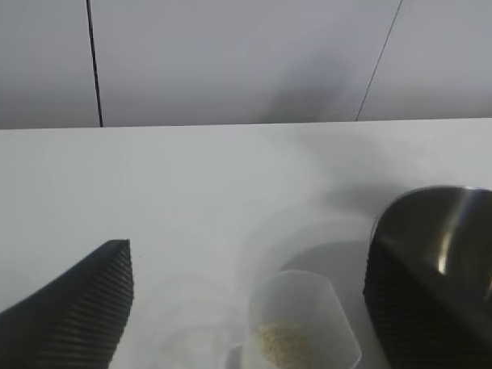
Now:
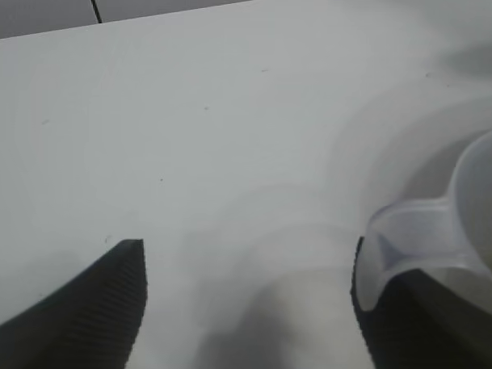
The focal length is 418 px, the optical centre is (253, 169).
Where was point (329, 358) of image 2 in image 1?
[231, 361]
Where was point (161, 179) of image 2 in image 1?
[147, 247]
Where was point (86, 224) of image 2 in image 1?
hidden
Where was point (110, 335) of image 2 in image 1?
on the gripper
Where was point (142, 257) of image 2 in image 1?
on the gripper
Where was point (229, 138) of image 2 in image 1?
[192, 225]
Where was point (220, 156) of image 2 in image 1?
[184, 236]
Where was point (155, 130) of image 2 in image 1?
[145, 213]
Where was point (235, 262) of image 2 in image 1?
[187, 303]
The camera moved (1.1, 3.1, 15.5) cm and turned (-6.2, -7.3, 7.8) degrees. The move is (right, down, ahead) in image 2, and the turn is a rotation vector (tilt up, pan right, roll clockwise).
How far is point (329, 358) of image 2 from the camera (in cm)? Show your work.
Match in image 1: (231, 361)
Lens distortion: small
Corrected for the turn = (231, 361) rotated by (6.2, 7.3, -7.8) degrees = (306, 307)
Parallax in y = 307 - 358 = -51 px
Pixels from centre = 307 - 169 = 138 px
Depth = (focal length × move down - pixels from centre × move ahead) / parallax = (418 × 3.1 - 138 × 15.5) / (-51) = (1295.8 - 2139) / (-51) = -843.2 / (-51) = 16.5 cm
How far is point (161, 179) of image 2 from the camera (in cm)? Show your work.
Match in image 1: (147, 247)
Lens distortion: small
Corrected for the turn = (147, 247) rotated by (6.2, 7.3, -7.8) degrees = (211, 209)
Parallax in x = 211 - 161 = 50 px
Pixels from centre = 211 - 253 = -42 px
Depth = (focal length × move right - pixels from centre × move ahead) / parallax = (418 × 1.1 - (-42) × 15.5) / 50 = (459.8 - (-651)) / 50 = 1110.8 / 50 = 22.2 cm
